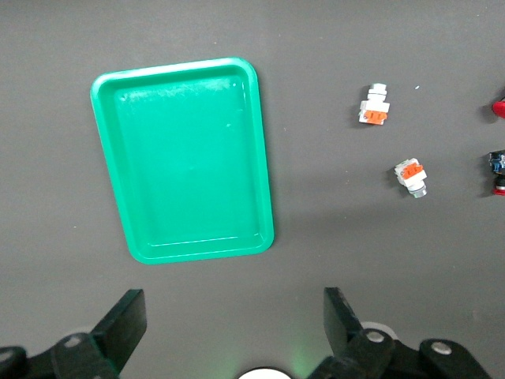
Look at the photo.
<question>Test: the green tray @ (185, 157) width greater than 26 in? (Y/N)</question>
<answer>N</answer>
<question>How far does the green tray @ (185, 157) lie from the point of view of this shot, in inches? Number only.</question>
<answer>20.9</answer>
